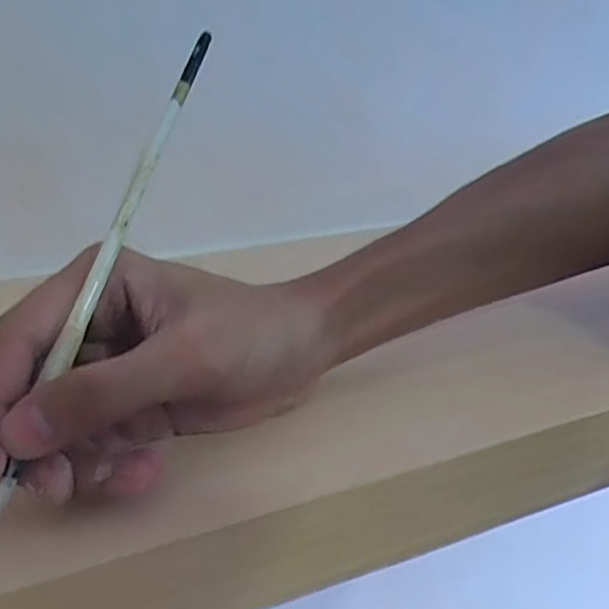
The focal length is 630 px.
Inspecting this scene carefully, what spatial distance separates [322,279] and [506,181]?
106 millimetres

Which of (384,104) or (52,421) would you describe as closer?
(52,421)

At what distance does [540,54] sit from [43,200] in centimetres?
32.4

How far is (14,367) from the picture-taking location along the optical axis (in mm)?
189

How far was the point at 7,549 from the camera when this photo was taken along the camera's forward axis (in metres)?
0.18

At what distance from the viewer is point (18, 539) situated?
18.5cm

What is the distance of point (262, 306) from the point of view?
22.8cm

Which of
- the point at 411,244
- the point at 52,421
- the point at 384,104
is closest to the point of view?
the point at 52,421

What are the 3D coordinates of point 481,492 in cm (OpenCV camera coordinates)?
(6.7, 7.2, 23.6)

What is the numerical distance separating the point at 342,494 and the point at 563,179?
0.594ft

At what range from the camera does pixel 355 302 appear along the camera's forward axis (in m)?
0.27

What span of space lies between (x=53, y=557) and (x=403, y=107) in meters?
0.35

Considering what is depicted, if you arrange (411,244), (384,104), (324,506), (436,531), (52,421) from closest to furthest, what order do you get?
(52,421) < (324,506) < (436,531) < (411,244) < (384,104)

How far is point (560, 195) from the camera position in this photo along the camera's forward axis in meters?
0.29

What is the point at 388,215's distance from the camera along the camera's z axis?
57.2cm

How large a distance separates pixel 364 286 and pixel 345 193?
0.29 metres

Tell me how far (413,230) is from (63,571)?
192mm

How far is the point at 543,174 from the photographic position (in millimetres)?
295

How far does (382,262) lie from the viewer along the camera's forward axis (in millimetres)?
277

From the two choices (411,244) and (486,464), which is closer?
(486,464)

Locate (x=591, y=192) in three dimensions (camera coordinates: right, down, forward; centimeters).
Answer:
(13.3, -5.2, 28.9)

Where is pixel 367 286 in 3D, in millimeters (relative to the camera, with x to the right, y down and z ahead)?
(27, -8, 269)

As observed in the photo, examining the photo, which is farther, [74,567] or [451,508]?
[451,508]
